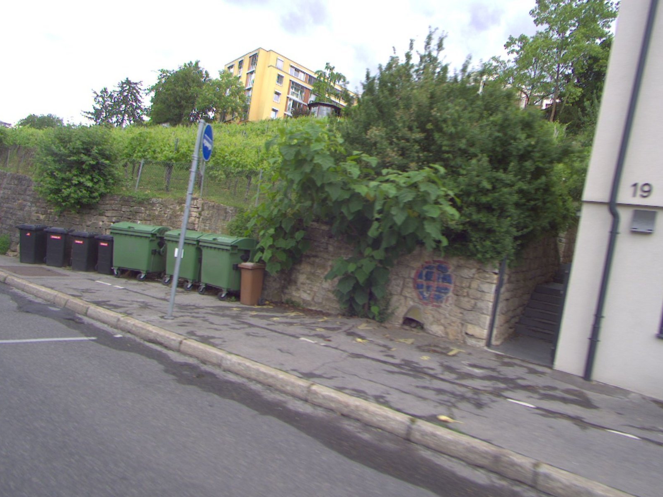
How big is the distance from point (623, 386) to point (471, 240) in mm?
3158

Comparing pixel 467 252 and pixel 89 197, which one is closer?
pixel 467 252

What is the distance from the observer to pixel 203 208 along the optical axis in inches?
479

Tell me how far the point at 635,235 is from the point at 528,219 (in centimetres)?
181

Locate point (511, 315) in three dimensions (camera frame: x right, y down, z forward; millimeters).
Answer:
(3695, 1327, 8213)

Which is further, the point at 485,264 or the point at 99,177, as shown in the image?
the point at 99,177

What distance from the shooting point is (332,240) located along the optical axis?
9439 millimetres

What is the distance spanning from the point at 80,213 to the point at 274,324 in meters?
8.57

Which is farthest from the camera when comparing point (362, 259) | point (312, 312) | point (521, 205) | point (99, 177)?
point (99, 177)

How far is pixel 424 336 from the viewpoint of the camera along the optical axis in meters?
7.87

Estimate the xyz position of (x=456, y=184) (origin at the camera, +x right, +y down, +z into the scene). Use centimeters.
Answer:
(225, -110, 725)

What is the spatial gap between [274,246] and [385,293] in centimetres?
276

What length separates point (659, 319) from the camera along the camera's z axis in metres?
5.67

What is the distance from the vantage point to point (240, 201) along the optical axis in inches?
539

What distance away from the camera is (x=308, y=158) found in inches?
270

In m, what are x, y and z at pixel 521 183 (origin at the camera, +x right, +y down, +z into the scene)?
(3.33, -1.10, 7.05)

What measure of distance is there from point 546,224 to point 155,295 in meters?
8.33

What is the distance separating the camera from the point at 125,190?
14.1 m

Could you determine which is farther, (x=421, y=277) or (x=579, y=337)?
(x=421, y=277)

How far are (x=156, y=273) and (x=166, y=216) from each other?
74.3 inches

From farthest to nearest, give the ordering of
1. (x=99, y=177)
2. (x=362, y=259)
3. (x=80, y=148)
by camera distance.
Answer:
(x=99, y=177)
(x=80, y=148)
(x=362, y=259)

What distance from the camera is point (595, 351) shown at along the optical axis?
594cm

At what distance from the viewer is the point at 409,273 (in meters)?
8.19
